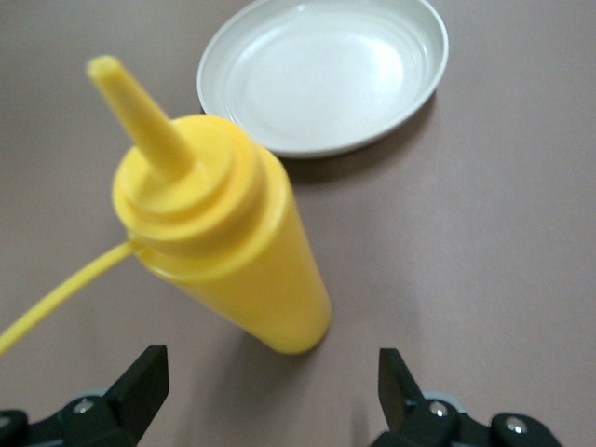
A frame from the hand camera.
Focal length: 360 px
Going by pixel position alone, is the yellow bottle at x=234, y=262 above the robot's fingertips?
Yes.

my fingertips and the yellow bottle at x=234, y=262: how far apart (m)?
0.090m.

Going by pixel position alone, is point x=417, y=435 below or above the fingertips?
Below.

